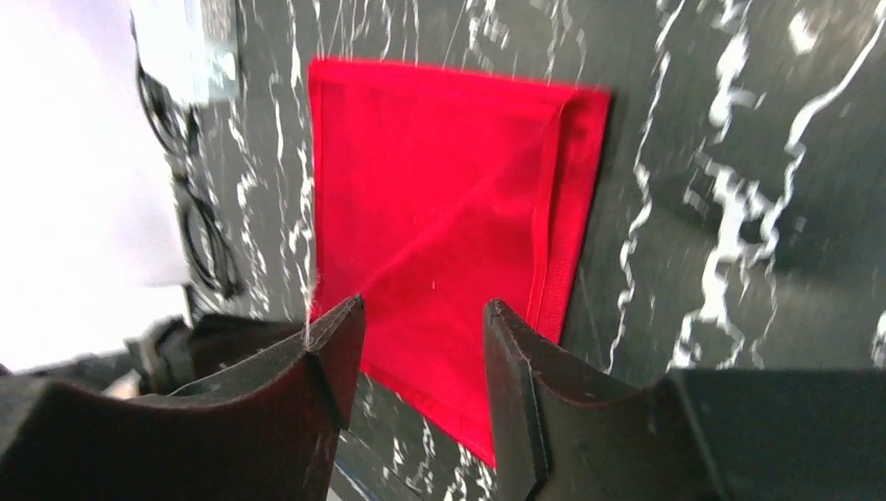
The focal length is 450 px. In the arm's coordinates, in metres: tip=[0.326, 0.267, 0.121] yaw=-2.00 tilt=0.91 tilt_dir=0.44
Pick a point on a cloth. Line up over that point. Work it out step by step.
Cloth: at (457, 153)
Going straight down, the gripper lands at: (575, 240)
Error right in the image ≈ -0.078 m
Error up in the image ≈ 0.035 m
Image right, in the arm's axes = (cos(yaw), sin(yaw)) = (cos(-2.00), sin(-2.00)) = (-0.416, -0.909)
Image up, in the arm's axes = (-sin(yaw), cos(yaw)) = (0.909, -0.416)
Move = error right · image right + error up · image up = -0.078 · (-0.416, -0.909) + 0.035 · (0.909, -0.416) = (0.064, 0.056) m
Goal = tip + move = (0.326, 0.267) + (0.064, 0.056) = (0.390, 0.323) m
Distance to move = √(0.064² + 0.056²) = 0.085 m
Lined up before the move (within 0.02 m)? 0.085 ≥ 0.02, so no
